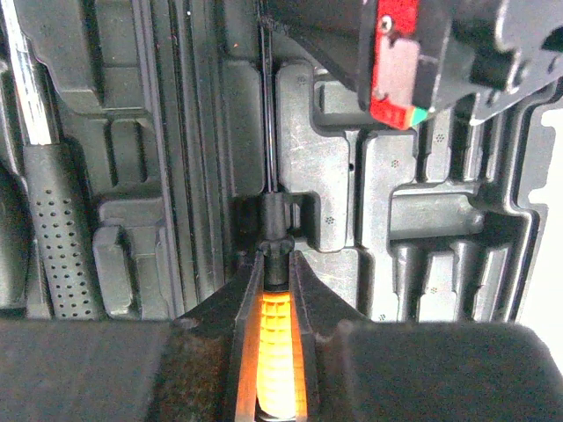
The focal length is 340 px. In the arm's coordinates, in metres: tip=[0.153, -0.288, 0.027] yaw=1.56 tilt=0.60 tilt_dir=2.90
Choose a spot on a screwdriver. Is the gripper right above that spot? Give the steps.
Screwdriver: at (55, 197)
Where the gripper would land: (275, 257)
Offset right in the image ~ -0.085 m
Offset up in the image ~ 0.029 m
Image right, in the arm's axes = (cos(yaw), sin(yaw)) = (cos(1.56), sin(1.56)) = (0.011, 1.000)
Image up, in the arm's axes = (-sin(yaw), cos(yaw)) = (-1.000, 0.011)
Move = offset right * image right + offset up * image up = -0.085 * (0.011, 1.000) + 0.029 * (-1.000, 0.011) = (-0.030, -0.085) m
Goal = tip + move = (0.153, -0.288) + (-0.030, -0.085) = (0.123, -0.373) m
Distance to move = sqrt((-0.030)**2 + (-0.085)**2) = 0.090 m
Lined up (within 0.02 m)? 0.090 >= 0.02, so no
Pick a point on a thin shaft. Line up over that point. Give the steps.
Thin shaft: at (268, 110)
Where the gripper would land: (275, 257)
Offset right in the image ~ -0.003 m
Offset up in the image ~ 0.061 m
Image right, in the arm's axes = (cos(yaw), sin(yaw)) = (cos(1.56), sin(1.56)) = (0.011, 1.000)
Image up, in the arm's axes = (-sin(yaw), cos(yaw)) = (-1.000, 0.011)
Move = offset right * image right + offset up * image up = -0.003 * (0.011, 1.000) + 0.061 * (-1.000, 0.011) = (-0.061, -0.002) m
Goal = tip + move = (0.153, -0.288) + (-0.061, -0.002) = (0.092, -0.290) m
Distance to move = sqrt((-0.061)**2 + (-0.002)**2) = 0.061 m
Already lined up (within 0.02 m)? 0.061 >= 0.02, so no
